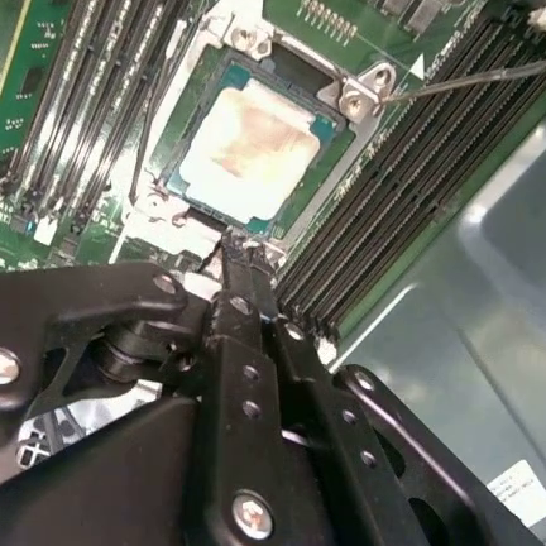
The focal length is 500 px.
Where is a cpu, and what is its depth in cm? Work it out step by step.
Position in the image: (247, 144)
Endpoints: (216, 209), (284, 97)
Size in the image = sqrt((284 - 216)**2 + (209 - 97)**2) = 131 px
Actual size ~ 4.8 cm
Distance from the camera = focal length * actual size / size in the image = 500 * 4.8 / 131 = 18.3 cm
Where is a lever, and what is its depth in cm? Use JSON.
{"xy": [480, 76], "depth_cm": 17.3}
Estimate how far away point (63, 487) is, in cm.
6.1
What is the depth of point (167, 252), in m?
0.221
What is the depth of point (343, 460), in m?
0.081
